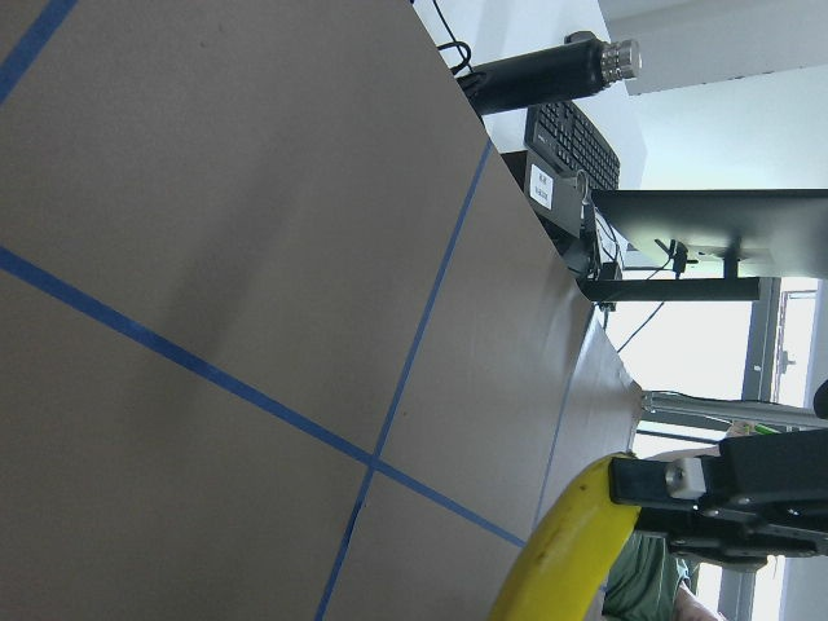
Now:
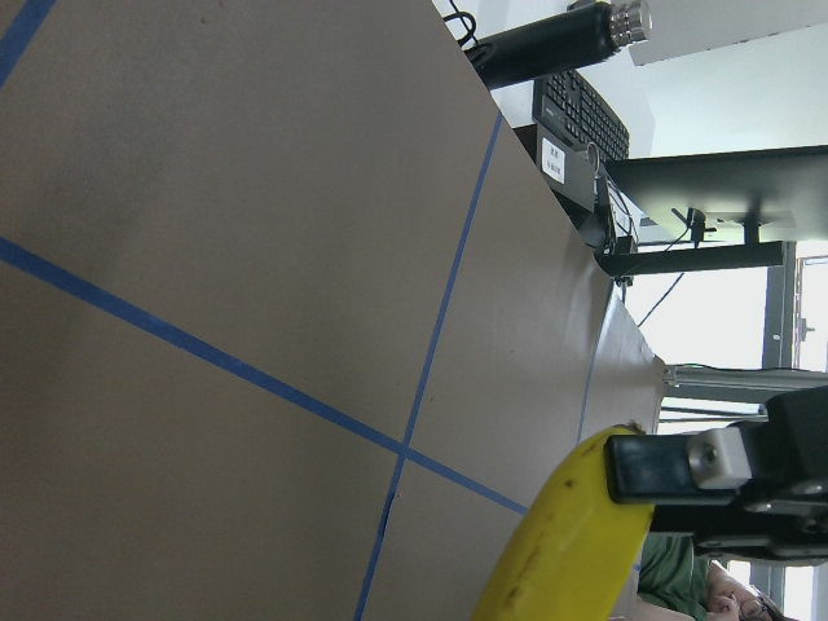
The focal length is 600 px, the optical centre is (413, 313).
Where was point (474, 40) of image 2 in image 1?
[468, 68]
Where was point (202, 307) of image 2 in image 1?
[183, 315]
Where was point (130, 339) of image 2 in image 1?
[111, 344]
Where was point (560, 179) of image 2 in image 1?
[547, 204]
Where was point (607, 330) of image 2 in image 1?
[585, 354]
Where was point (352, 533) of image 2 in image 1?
[317, 541]
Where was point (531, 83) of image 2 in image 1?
[524, 110]
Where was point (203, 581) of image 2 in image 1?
[167, 579]
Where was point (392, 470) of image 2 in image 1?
[361, 481]
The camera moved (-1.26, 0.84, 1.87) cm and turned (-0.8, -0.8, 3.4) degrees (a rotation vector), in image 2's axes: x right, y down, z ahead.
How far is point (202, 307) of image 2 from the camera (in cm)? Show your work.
Match in image 1: (183, 315)
Lens distortion: small
Corrected for the turn = (183, 315) rotated by (0.8, 0.8, -3.4) degrees = (193, 320)
Disparity in y = 320 - 307 = 13 px
Pixels from centre = 320 - 313 = 7 px
Depth = (focal length × move down - pixels from centre × move ahead) / disparity = (600 × 0.84 - 7 × 1.87) / 13 = (504 - 13.09) / 13 = 490.91 / 13 = 37.8 cm
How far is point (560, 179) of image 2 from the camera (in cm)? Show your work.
Match in image 1: (547, 204)
Lens distortion: small
Corrected for the turn = (547, 204) rotated by (0.8, 0.8, -3.4) degrees = (549, 187)
Disparity in x = 549 - 560 = -11 px
Pixels from centre = 549 - 413 = 136 px
Depth = (focal length × move right - pixels from centre × move ahead) / disparity = (600 × (-1.26) - 136 × 1.87) / (-11) = (-756 - 254.32) / (-11) = -1010.32 / (-11) = 91.8 cm
